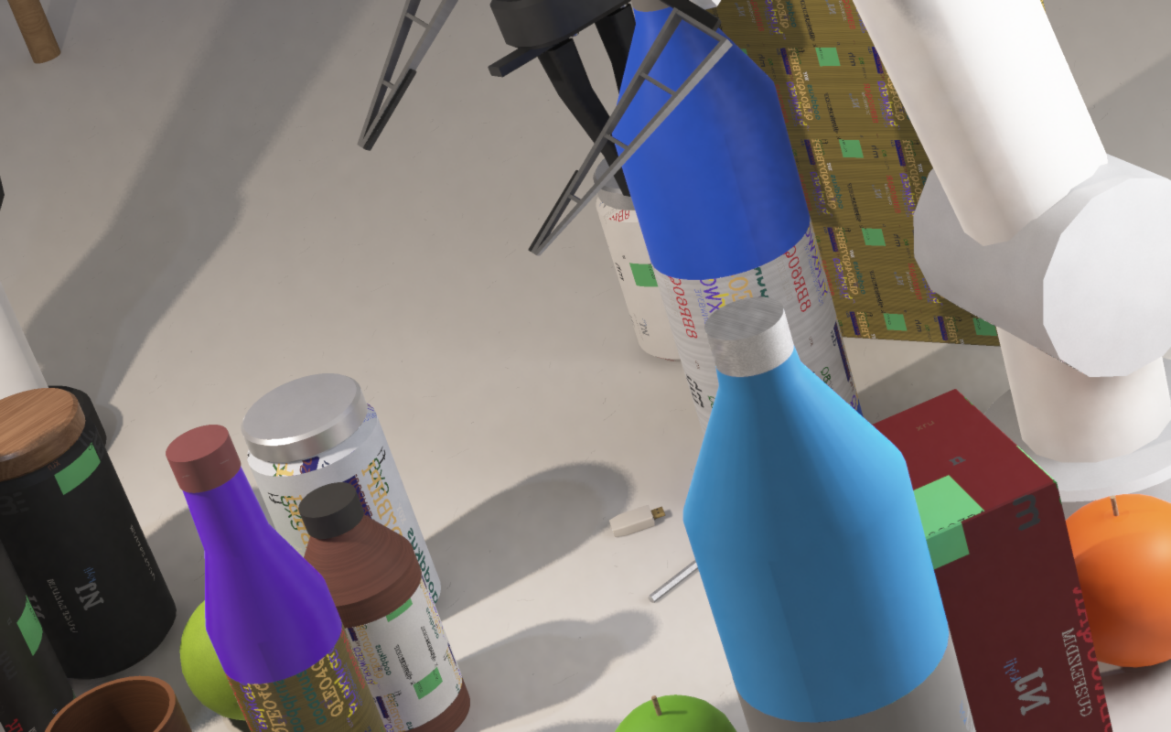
Of the point at (153,207) and the bottle located at (385,613), the one in front from the camera's view is the bottle located at (385,613).
Of the point at (1004,417) and the point at (49,342), the one in front from the camera's view is the point at (1004,417).
Of the point at (1075,263) and the point at (854,10), the one in front from the camera's view is the point at (1075,263).
